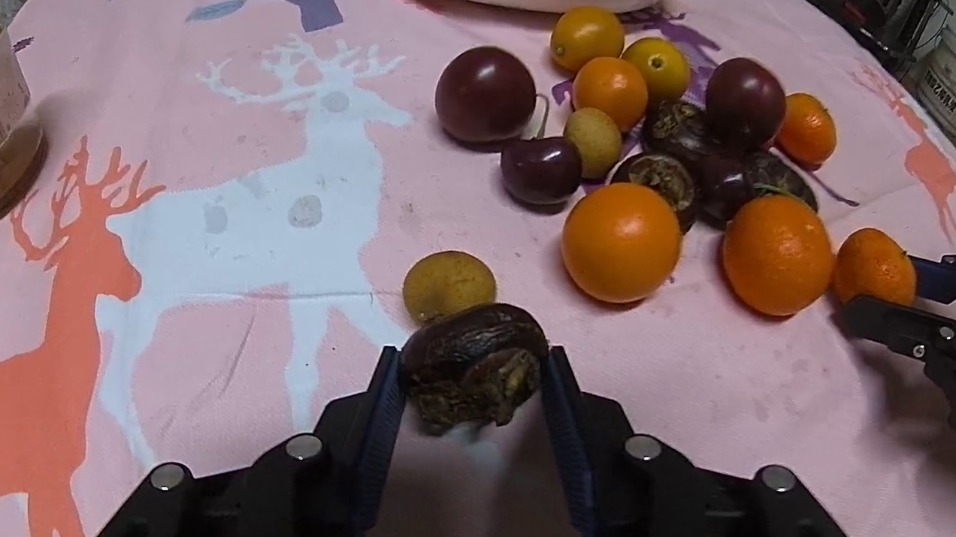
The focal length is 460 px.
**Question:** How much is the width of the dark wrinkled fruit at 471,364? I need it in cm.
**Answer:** approximately 3.5 cm

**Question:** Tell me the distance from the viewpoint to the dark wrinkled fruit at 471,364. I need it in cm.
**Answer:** approximately 10.1 cm

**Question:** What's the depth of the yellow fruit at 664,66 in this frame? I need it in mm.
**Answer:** approximately 192 mm

